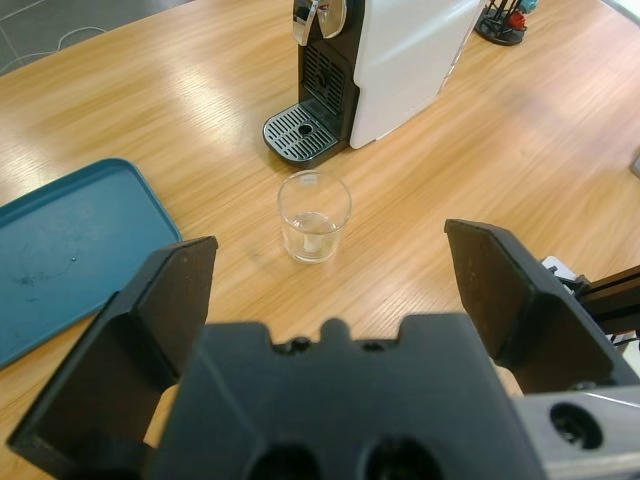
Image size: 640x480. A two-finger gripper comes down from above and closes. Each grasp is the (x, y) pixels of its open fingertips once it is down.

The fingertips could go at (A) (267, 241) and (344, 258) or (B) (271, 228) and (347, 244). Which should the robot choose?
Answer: B

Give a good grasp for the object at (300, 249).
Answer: [[274, 206], [353, 217]]

